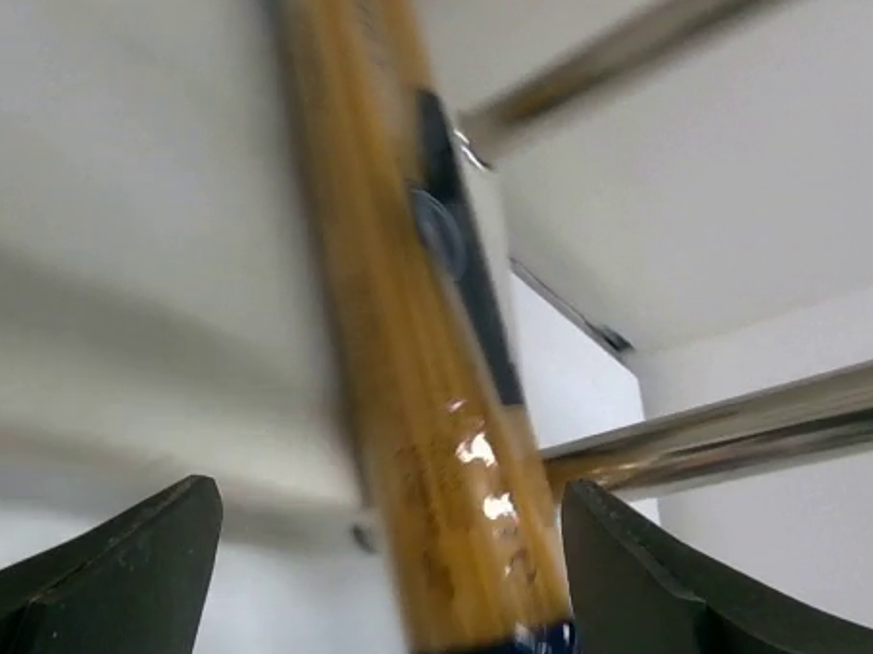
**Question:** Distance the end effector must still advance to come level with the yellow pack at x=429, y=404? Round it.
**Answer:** The yellow pack at x=429, y=404 is 4 centimeters ahead.

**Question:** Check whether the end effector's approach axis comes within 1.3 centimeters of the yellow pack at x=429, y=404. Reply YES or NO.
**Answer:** NO.

